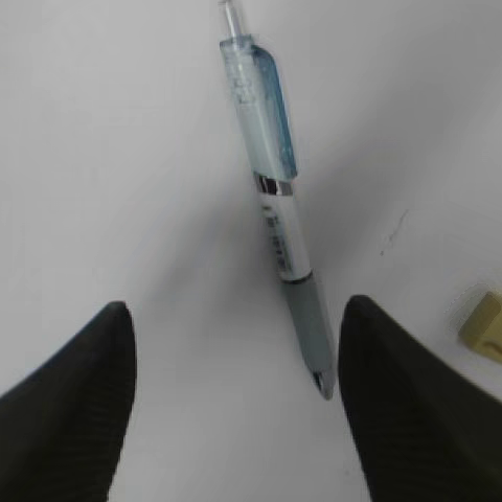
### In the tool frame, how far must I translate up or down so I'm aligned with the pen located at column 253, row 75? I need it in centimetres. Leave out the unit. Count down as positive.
-5.2

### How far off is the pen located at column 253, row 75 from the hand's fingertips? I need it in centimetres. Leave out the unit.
8.2

